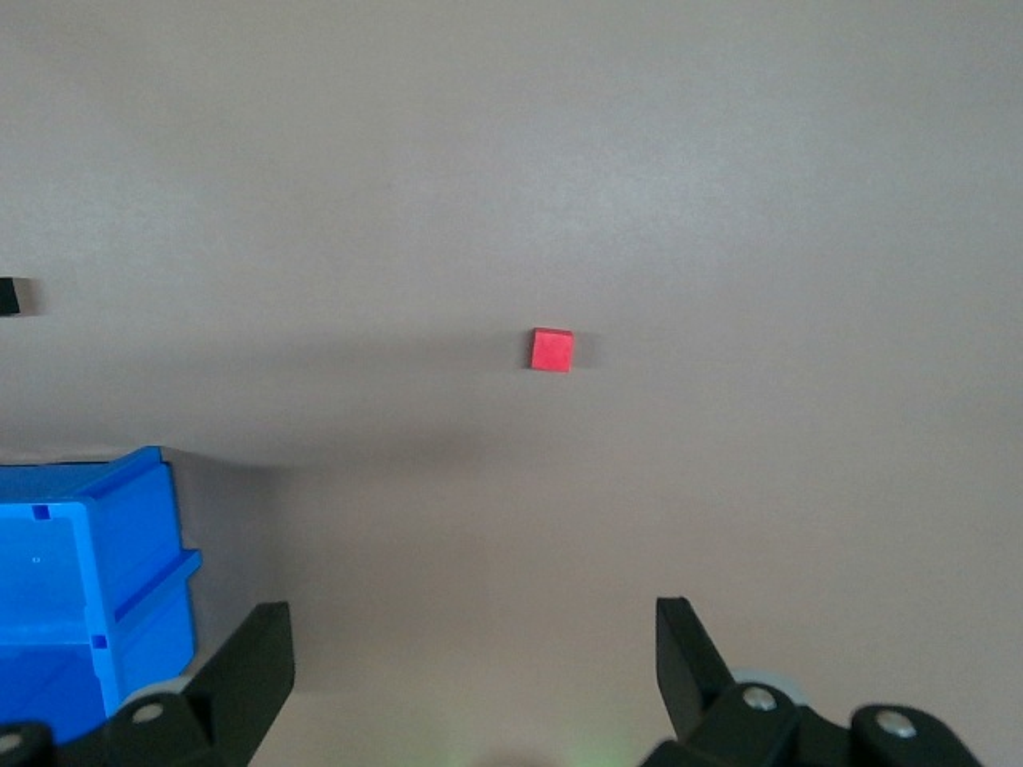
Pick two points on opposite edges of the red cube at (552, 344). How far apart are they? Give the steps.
Physical size ≈ 3.8 cm
Opposite edges: (550, 371), (554, 330)
Size in the image = sqrt((554 - 550)^2 + (371 - 330)^2) = 41 px
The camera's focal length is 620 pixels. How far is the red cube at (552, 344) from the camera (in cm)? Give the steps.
Depth = focal length * physical size / size in the image = 620 * 3.8 / 41 = 57.5 cm
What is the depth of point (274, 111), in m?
0.558
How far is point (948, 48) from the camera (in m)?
0.529
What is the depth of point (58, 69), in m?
0.556
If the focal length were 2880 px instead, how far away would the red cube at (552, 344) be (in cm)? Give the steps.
Depth = focal length * physical size / size in the image = 2880 * 3.8 / 41 = 266.9 cm
